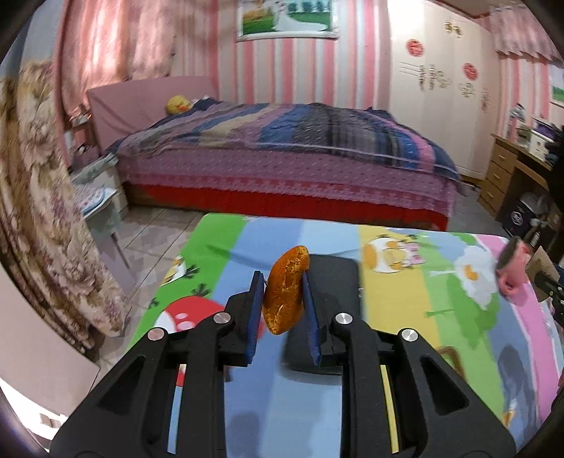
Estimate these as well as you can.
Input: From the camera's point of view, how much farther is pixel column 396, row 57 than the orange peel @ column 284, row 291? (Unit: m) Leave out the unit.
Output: 1.366
